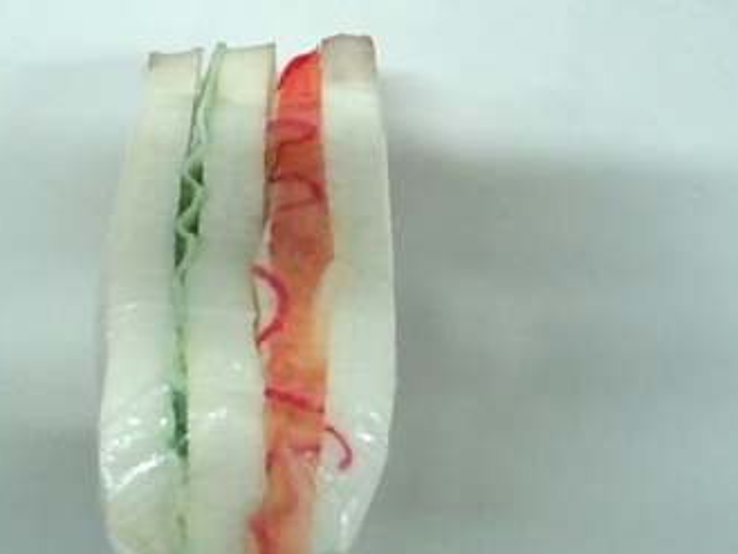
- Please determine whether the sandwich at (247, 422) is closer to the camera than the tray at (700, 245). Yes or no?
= yes
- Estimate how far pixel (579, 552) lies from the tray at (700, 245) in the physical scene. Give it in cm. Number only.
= 10.0
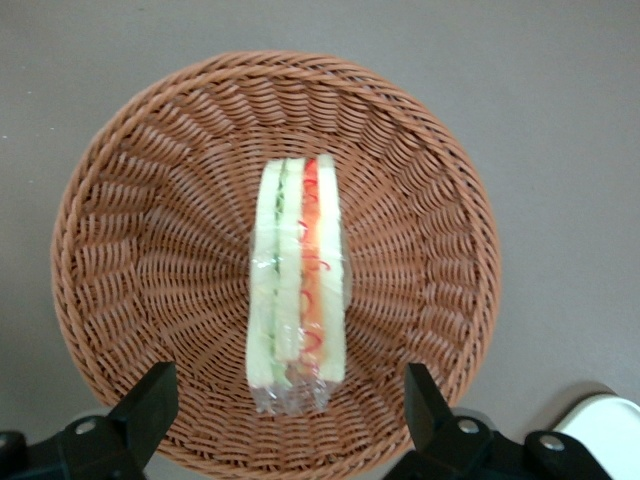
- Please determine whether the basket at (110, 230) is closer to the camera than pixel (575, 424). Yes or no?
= yes
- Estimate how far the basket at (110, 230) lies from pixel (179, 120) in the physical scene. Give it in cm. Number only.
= 9.1
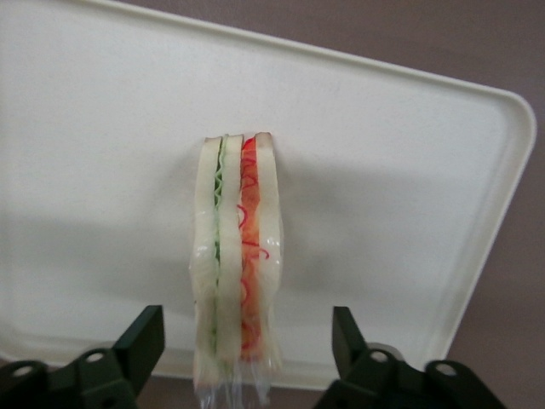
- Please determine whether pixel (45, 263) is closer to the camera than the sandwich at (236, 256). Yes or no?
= no
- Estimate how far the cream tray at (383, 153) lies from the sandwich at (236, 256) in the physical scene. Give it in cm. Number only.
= 13.8
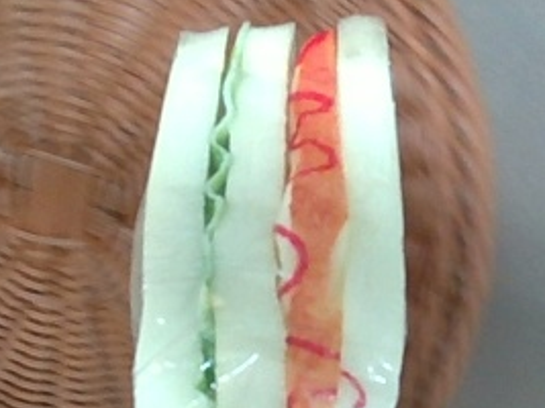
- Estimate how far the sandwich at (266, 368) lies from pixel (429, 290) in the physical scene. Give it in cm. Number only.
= 11.5
